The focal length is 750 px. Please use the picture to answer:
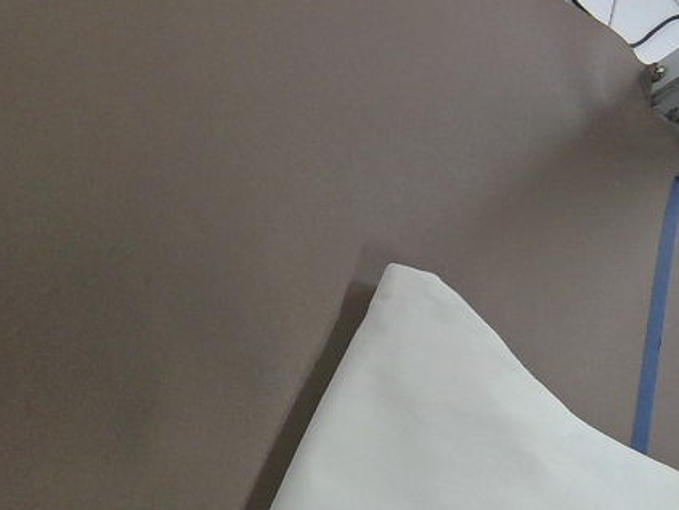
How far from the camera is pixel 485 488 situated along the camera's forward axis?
0.278 meters

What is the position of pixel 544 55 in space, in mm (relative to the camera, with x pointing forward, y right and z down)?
(379, 106, -103)

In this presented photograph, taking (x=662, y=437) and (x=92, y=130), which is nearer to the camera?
(x=92, y=130)

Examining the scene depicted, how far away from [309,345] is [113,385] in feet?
0.221

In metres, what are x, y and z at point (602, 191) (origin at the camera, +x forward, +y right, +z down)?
(0.364, 0.132, -0.032)

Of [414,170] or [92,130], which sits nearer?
[92,130]

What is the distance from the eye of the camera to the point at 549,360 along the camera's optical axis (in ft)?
1.029

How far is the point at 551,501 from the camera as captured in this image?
289mm

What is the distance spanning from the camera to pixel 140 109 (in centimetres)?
27.0

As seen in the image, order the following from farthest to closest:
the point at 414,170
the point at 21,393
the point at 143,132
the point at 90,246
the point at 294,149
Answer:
1. the point at 414,170
2. the point at 294,149
3. the point at 143,132
4. the point at 90,246
5. the point at 21,393

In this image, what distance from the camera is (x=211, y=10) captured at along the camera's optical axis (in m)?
0.298

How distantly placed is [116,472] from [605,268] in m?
0.235

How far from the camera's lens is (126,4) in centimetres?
28.2

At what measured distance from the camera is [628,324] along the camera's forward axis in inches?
13.47

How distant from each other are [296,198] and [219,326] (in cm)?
6.0

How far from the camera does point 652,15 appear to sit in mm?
628

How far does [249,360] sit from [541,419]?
4.96 inches

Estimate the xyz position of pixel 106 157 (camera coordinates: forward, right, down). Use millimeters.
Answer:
(259, -77, -32)

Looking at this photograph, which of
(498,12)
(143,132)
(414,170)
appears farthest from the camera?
(498,12)

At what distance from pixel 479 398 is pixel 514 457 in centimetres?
2.7

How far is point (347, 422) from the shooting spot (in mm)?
263

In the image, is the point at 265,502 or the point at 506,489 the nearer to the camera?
the point at 265,502
